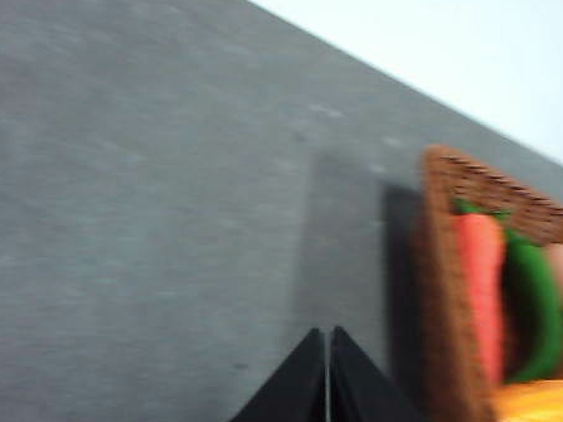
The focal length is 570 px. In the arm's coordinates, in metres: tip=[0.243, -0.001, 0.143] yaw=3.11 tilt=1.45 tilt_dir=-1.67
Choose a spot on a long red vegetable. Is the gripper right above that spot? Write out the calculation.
Long red vegetable: at (480, 287)
Spot straight below the gripper: below the picture
Error right in the picture ≈ 0.136 m
Error up in the picture ≈ 0.186 m
Picture right, in the arm's axes = (cos(yaw), sin(yaw)) = (cos(3.11), sin(3.11)) = (-1.000, 0.032)
Picture up, in the arm's axes = (-sin(yaw), cos(yaw)) = (-0.032, -1.000)
Move = error right × picture right + error up × picture up = 0.136 × (-1.000, 0.032) + 0.186 × (-0.032, -1.000) = (-0.142, -0.182) m
Goal = tip + move = (0.243, -0.001) + (-0.142, -0.182) = (0.101, -0.183) m
Distance to move = √((-0.142)² + (-0.182)²) = 0.231 m
Lined up (within 0.02 m)? 0.231 ≥ 0.02, so no
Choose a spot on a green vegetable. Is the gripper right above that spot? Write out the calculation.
Green vegetable: at (539, 305)
Spot straight below the gripper: below the picture
Error right in the picture ≈ 0.192 m
Error up in the picture ≈ 0.206 m
Picture right, in the arm's axes = (cos(yaw), sin(yaw)) = (cos(3.11), sin(3.11)) = (-1.000, 0.032)
Picture up, in the arm's axes = (-sin(yaw), cos(yaw)) = (-0.032, -1.000)
Move = error right × picture right + error up × picture up = 0.192 × (-1.000, 0.032) + 0.206 × (-0.032, -1.000) = (-0.199, -0.200) m
Goal = tip + move = (0.243, -0.001) + (-0.199, -0.200) = (0.044, -0.201) m
Distance to move = √((-0.199)² + (-0.200)²) = 0.282 m
Lined up (within 0.02 m)? 0.282 ≥ 0.02, so no
